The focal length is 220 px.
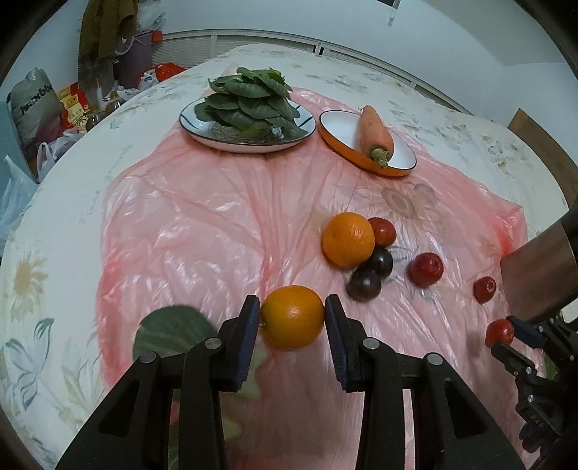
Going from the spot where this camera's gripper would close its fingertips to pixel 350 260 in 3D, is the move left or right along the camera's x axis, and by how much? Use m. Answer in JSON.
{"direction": "right", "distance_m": 0.047}

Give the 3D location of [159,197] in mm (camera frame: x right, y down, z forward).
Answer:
(-111, -39, 161)

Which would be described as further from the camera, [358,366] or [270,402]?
[270,402]

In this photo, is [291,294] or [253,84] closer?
[291,294]

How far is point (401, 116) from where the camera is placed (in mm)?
483

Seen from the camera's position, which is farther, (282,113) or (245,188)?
(282,113)

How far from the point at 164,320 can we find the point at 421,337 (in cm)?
19.9

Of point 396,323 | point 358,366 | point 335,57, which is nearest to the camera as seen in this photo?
point 358,366

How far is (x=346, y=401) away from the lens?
0.387ft

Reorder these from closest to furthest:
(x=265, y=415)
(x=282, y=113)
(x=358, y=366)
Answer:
1. (x=358, y=366)
2. (x=265, y=415)
3. (x=282, y=113)

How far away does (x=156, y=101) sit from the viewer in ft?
0.990

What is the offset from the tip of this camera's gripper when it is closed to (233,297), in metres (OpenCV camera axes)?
(-0.036, 0.000, 0.007)

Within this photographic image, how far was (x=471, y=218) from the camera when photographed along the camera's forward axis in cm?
28.1

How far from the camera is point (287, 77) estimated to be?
0.453 m

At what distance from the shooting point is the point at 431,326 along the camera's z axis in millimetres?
162

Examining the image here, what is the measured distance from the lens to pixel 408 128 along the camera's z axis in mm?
432

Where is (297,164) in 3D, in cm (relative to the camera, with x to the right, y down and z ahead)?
(0.9, -8.9, 23.8)

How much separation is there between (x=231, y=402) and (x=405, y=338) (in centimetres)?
13.9

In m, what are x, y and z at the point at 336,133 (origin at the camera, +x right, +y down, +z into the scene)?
(0.069, -0.164, 0.297)

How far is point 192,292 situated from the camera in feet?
0.433

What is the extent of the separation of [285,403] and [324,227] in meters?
0.143

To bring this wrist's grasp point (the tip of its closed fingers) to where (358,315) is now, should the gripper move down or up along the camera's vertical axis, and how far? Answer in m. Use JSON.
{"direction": "down", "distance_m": 0.020}

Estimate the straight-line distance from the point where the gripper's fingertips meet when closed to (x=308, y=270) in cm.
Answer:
4.0

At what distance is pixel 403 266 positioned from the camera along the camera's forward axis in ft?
0.638

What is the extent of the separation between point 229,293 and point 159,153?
0.182 m

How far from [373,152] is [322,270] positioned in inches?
7.22

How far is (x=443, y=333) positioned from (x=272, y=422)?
167 mm
